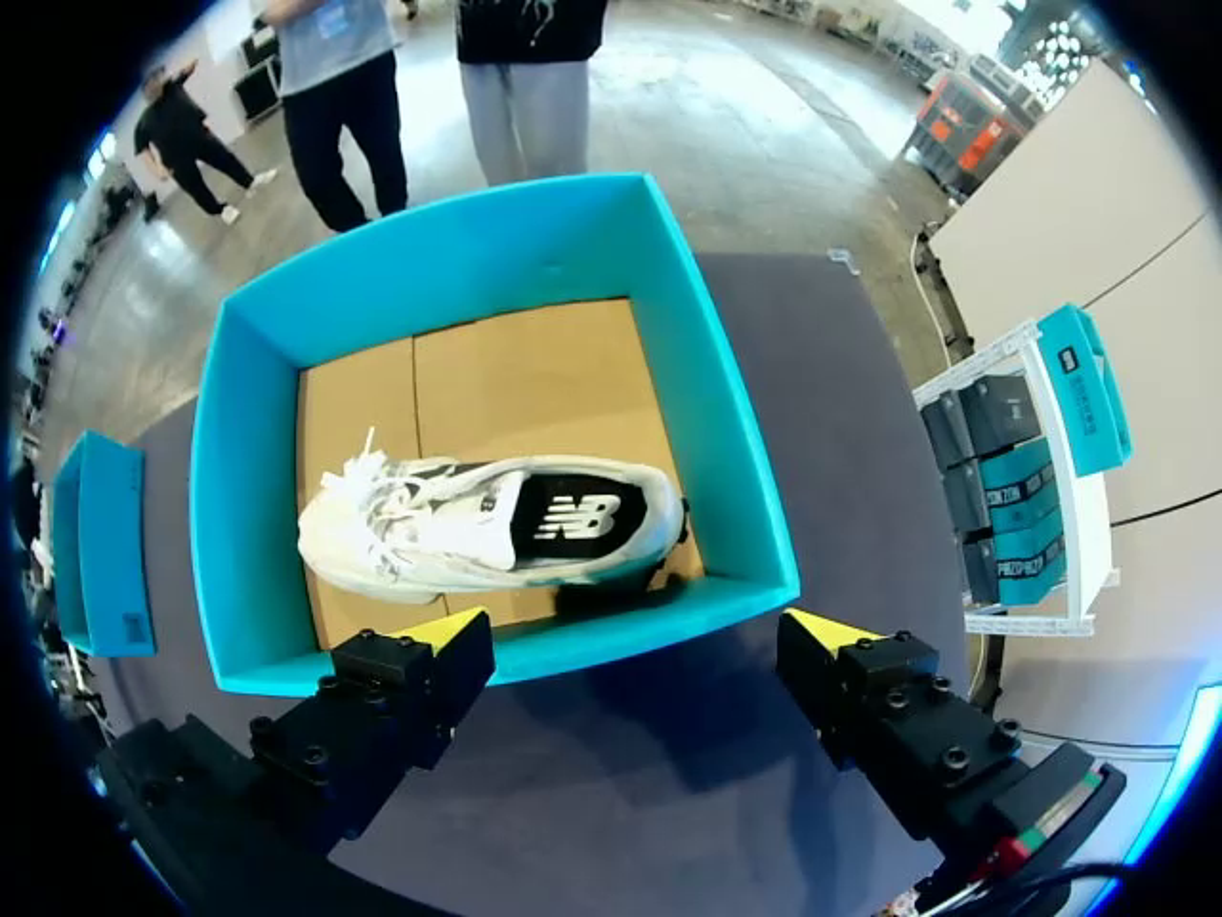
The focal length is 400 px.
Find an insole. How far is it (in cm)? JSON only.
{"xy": [566, 514], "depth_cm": 21.7}
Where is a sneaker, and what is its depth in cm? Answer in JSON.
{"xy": [417, 530], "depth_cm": 20.3}
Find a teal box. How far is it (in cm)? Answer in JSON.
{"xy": [587, 237], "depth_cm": 28.0}
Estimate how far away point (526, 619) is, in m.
0.29
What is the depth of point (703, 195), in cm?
146.7
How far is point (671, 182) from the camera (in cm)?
146.2
